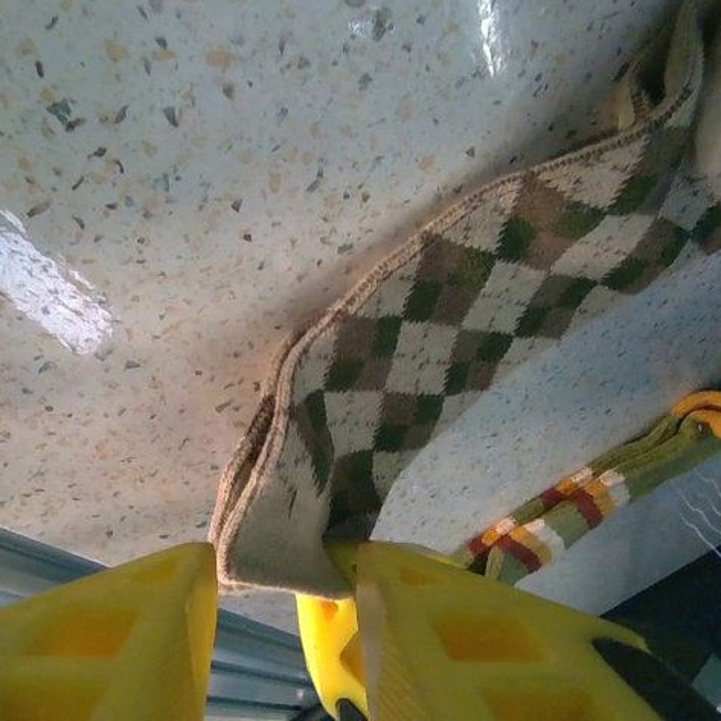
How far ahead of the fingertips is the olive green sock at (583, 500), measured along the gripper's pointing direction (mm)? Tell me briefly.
I'd say 176 mm.
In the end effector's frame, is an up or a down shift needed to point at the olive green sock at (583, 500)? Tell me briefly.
Move down.
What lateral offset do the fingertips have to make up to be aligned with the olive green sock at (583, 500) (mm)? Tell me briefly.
156 mm to the right, approximately.
